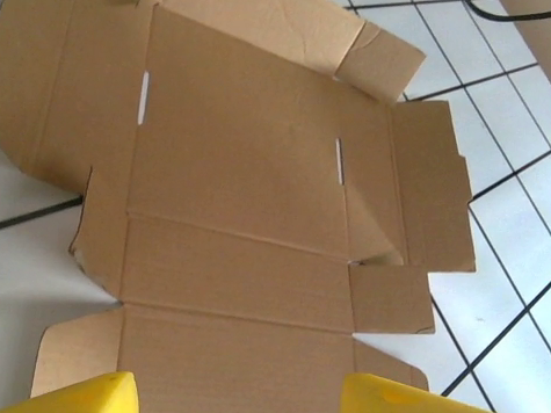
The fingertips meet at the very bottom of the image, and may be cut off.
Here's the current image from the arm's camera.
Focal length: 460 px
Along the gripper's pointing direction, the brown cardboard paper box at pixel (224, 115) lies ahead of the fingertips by 23 centimeters.
